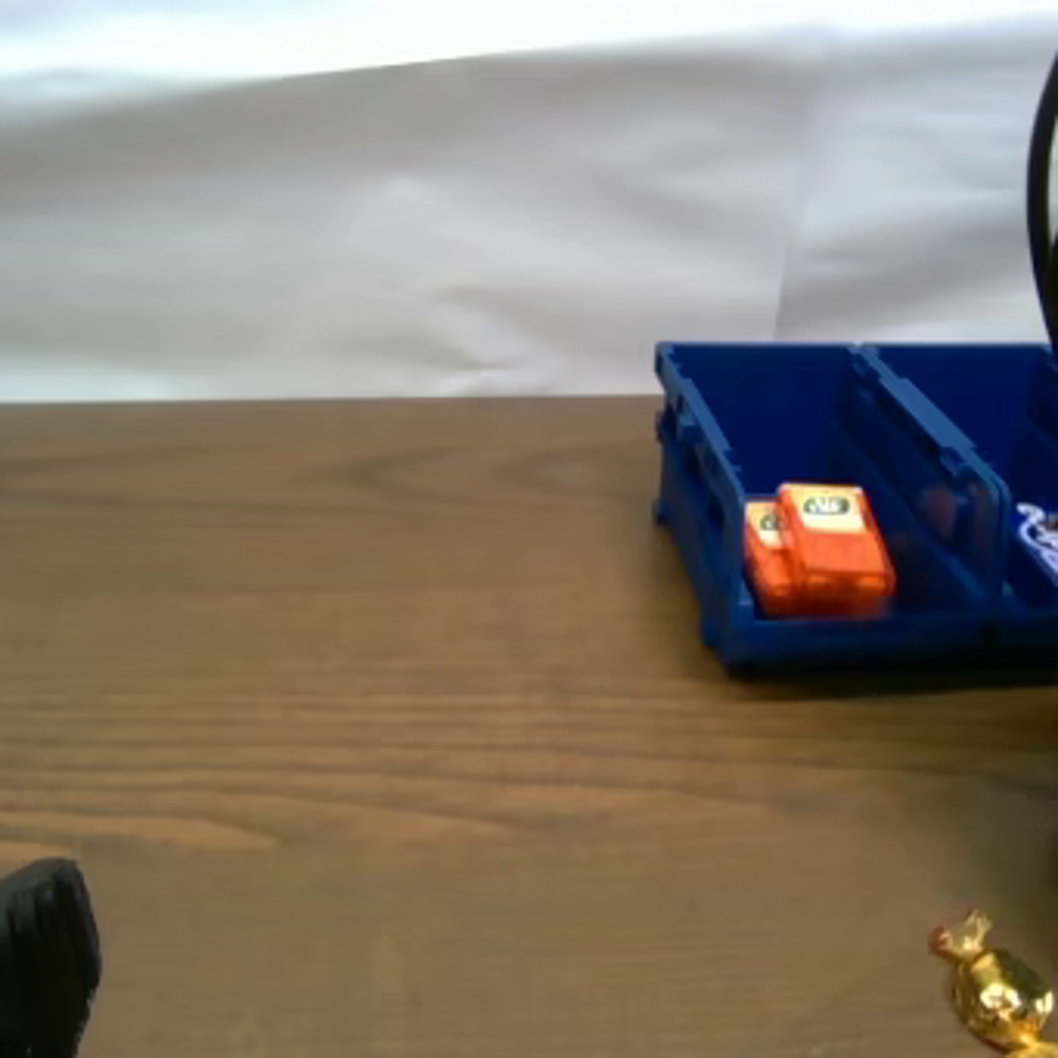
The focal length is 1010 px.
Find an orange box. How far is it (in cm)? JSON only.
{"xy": [839, 560], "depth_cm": 38.5}
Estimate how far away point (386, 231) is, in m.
0.549
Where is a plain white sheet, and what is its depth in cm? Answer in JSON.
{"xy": [79, 200], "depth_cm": 53.1}
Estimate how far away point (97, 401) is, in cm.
59.0
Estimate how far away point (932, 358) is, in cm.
48.7
